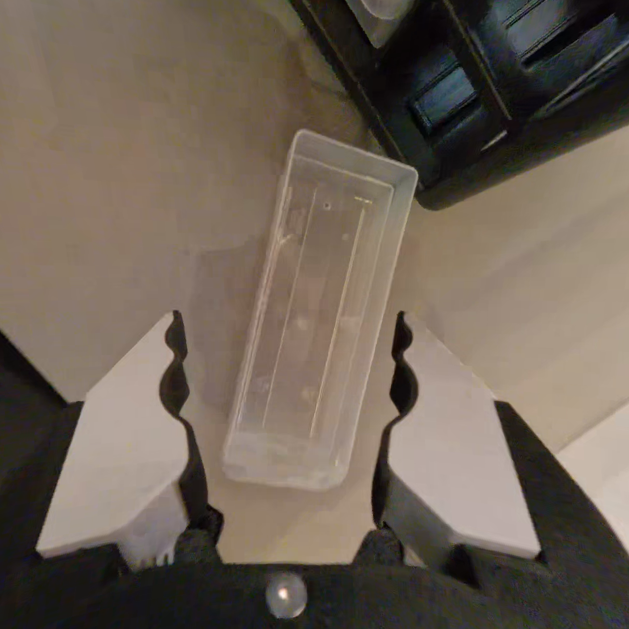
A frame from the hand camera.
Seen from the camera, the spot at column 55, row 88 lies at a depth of 16 cm.
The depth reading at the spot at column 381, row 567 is 5 cm.
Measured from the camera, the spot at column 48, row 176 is 16 cm away.
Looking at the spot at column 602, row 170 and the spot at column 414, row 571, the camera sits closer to the spot at column 414, row 571.
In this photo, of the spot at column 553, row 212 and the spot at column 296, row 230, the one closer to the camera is the spot at column 296, row 230.
